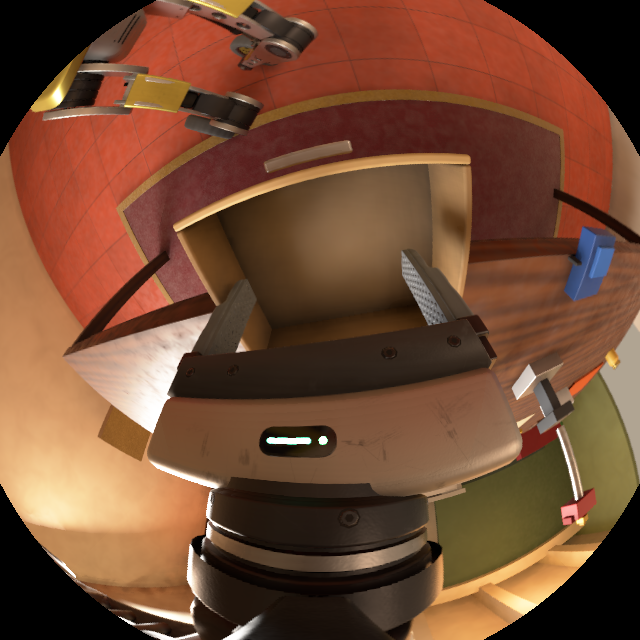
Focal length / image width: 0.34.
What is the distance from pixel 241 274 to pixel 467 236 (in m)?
0.177

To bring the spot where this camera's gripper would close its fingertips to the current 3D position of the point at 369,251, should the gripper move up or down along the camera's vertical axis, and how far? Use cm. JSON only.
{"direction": "up", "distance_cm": 2.4}

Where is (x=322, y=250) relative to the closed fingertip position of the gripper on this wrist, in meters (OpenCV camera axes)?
(-0.001, -0.024, 0.020)

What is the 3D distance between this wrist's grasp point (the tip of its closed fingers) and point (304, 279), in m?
0.042

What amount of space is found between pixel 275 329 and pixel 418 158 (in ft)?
0.652

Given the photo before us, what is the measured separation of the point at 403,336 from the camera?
0.063m

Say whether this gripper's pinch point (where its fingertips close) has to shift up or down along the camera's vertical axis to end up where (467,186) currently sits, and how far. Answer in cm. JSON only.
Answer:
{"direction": "up", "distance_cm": 4.3}

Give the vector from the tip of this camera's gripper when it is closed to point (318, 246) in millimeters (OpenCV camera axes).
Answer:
(-4, -27, 18)

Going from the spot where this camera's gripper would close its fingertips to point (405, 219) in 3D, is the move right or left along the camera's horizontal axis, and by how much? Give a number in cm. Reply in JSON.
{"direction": "right", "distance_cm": 6.4}

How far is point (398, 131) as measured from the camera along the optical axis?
22.87 inches

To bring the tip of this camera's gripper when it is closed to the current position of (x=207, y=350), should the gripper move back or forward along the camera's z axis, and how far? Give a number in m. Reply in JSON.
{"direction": "back", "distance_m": 0.050}

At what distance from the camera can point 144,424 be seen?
0.658m

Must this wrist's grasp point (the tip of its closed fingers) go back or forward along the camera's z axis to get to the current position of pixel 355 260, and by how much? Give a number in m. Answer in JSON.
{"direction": "forward", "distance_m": 0.025}

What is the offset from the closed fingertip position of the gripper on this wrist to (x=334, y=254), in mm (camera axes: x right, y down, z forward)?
(9, -22, 22)

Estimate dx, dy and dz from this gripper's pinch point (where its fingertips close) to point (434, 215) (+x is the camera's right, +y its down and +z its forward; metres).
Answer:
(0.086, -0.049, -0.011)

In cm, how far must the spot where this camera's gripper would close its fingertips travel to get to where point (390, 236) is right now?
6.5

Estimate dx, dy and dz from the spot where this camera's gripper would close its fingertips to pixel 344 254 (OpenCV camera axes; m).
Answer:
(0.017, -0.022, 0.022)

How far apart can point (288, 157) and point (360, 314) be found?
15.5 centimetres

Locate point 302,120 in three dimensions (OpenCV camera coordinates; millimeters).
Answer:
(-67, -760, 575)

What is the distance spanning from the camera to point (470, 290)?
19.6 cm
